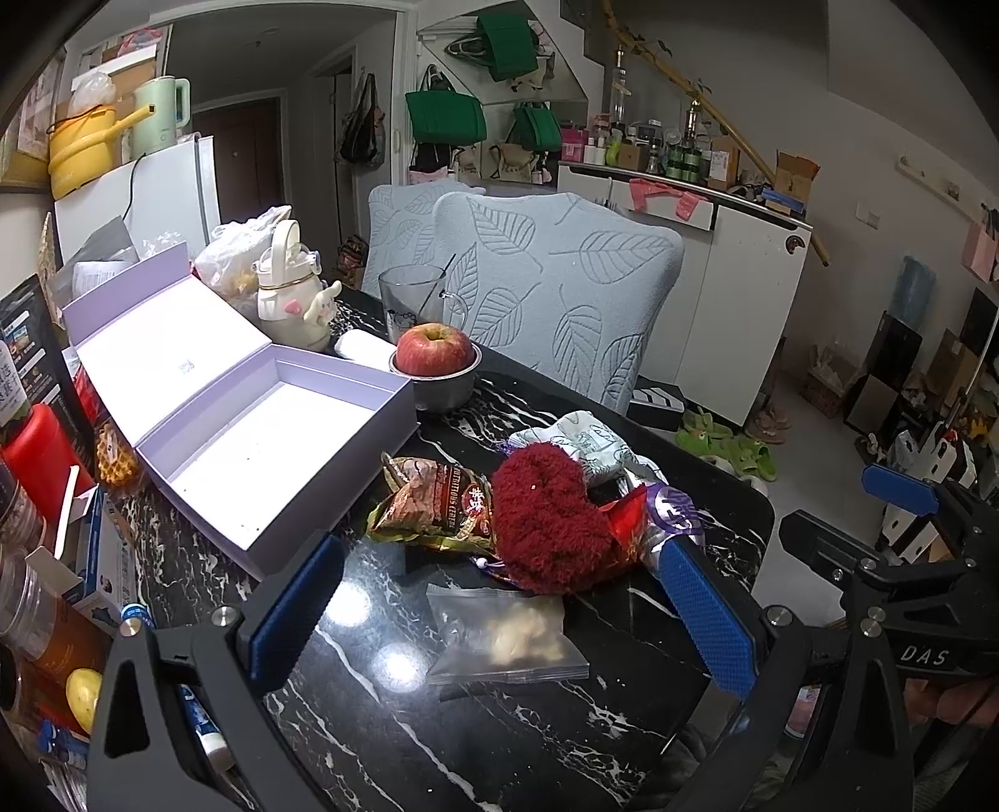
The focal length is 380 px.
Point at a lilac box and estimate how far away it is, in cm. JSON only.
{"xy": [261, 438], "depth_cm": 36.0}
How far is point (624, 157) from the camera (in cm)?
132.9
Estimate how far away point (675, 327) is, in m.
1.512
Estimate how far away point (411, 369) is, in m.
0.366
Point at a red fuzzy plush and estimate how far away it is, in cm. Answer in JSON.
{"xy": [556, 545], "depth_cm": 20.6}
